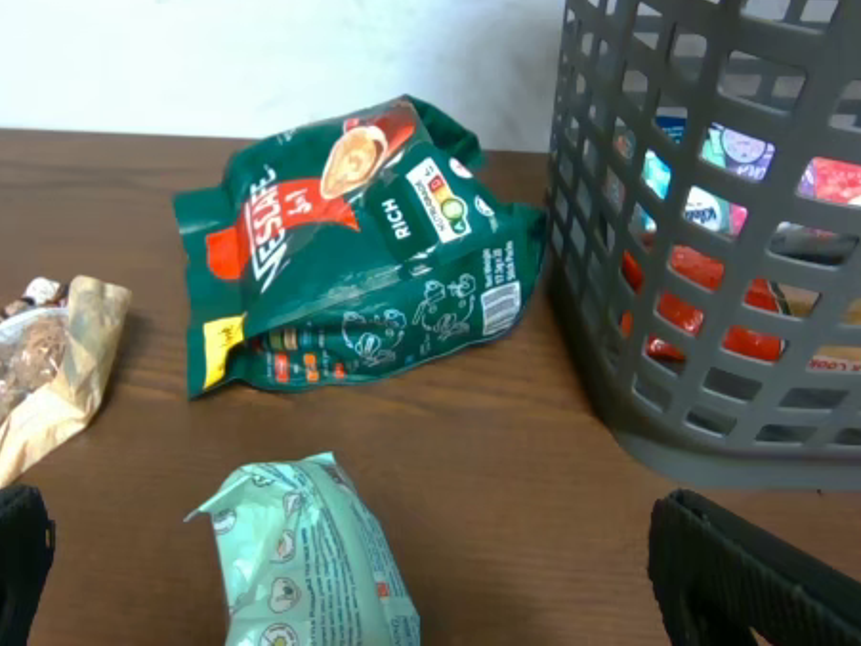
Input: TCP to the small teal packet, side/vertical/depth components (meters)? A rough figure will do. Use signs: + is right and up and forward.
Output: [-0.01, -0.10, 0.07]
